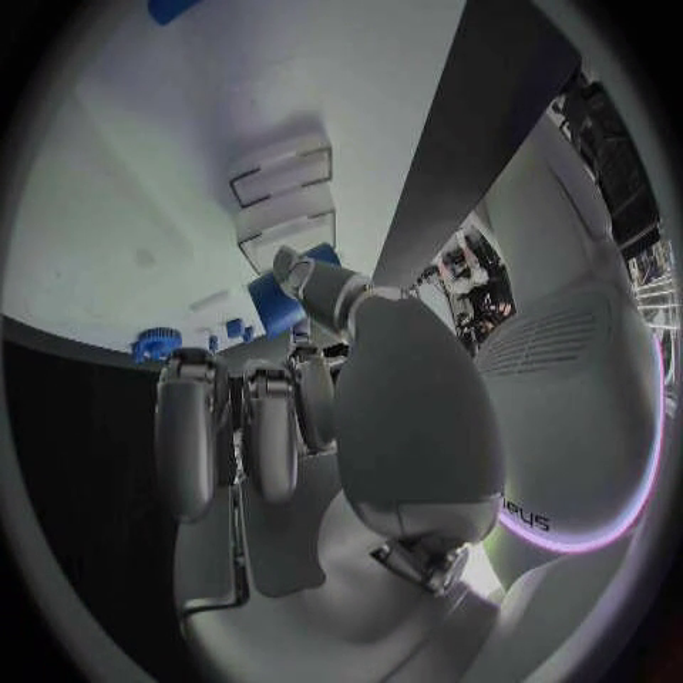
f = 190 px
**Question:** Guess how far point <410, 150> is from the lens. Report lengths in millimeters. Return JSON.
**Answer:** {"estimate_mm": 104}

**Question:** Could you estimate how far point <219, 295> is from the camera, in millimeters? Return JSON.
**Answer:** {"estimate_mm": 180}

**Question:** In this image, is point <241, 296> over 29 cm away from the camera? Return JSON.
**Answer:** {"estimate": false}

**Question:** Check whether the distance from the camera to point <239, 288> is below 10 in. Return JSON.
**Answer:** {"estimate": true}

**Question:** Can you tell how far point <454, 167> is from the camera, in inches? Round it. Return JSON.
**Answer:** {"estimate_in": 5}

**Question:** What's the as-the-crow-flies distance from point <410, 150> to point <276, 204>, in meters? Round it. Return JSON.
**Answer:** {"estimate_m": 0.10}

